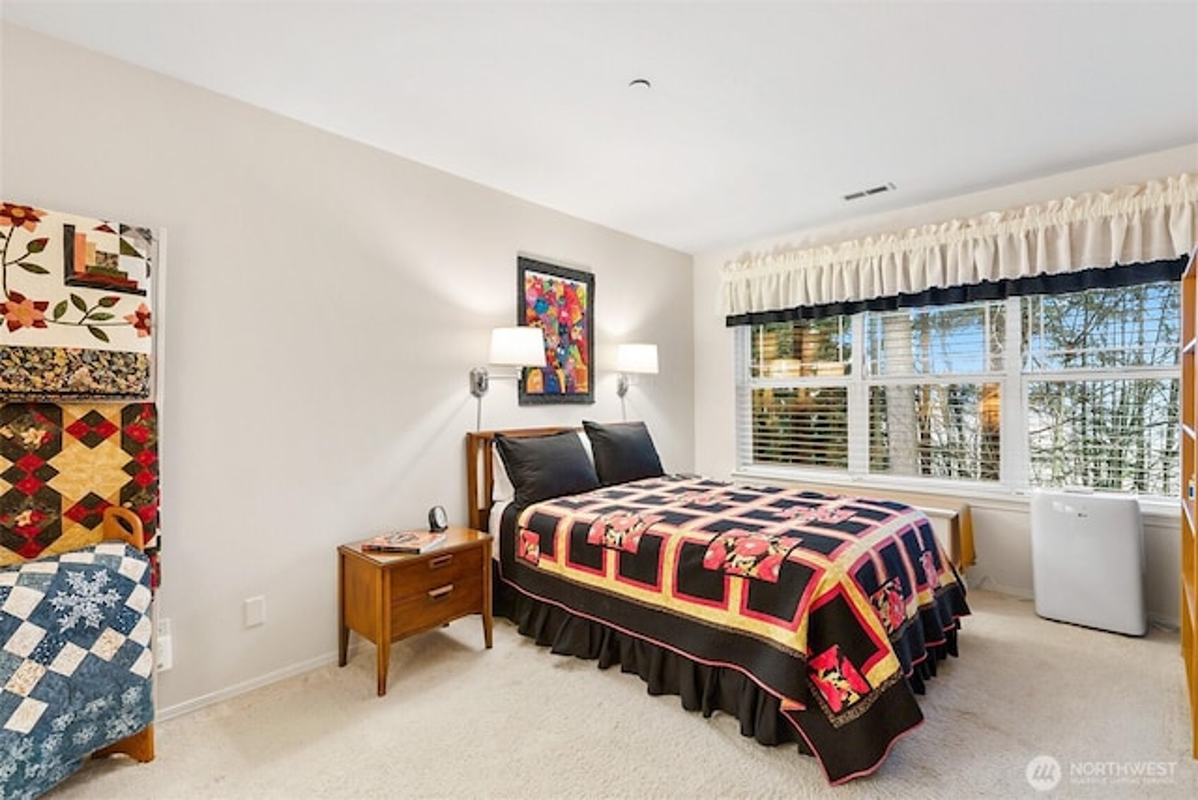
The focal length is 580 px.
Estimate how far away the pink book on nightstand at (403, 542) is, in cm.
255.8
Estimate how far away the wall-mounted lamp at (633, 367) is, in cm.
408.2
